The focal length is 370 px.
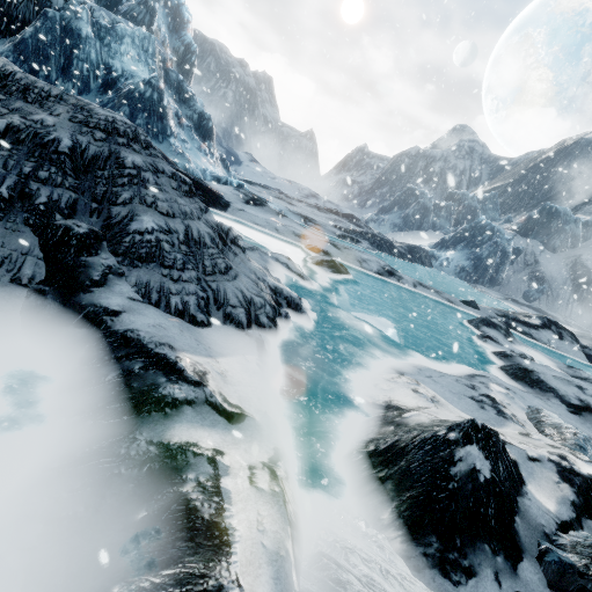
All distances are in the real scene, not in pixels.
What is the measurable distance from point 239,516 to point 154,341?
1.39 metres

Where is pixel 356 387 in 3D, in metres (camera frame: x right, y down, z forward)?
(0.61, 0.93, 3.71)

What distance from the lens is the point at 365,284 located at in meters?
10.4

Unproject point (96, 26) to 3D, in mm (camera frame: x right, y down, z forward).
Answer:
(-8350, -11340, 15952)

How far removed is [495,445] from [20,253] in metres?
3.69

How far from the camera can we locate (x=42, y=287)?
2839mm

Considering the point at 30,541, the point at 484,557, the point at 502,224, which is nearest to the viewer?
the point at 30,541

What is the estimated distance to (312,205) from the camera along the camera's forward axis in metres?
35.9

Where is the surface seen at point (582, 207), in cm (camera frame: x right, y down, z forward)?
(3406, -1043, 4345)

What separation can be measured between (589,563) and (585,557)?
0.04m

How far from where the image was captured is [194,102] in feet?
64.5

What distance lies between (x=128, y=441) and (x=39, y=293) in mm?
1587

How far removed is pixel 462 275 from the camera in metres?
32.0

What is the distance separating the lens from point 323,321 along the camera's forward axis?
560 centimetres

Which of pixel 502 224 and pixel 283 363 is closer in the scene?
pixel 283 363

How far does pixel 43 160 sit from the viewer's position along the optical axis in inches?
137

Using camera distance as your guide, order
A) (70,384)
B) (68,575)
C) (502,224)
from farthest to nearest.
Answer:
(502,224)
(70,384)
(68,575)

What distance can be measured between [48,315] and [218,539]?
80.1 inches

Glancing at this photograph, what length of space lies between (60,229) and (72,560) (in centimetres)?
261

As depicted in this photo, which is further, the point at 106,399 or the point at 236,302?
the point at 236,302

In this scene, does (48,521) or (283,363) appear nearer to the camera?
(48,521)

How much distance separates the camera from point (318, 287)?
7007 mm

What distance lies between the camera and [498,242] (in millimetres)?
33579
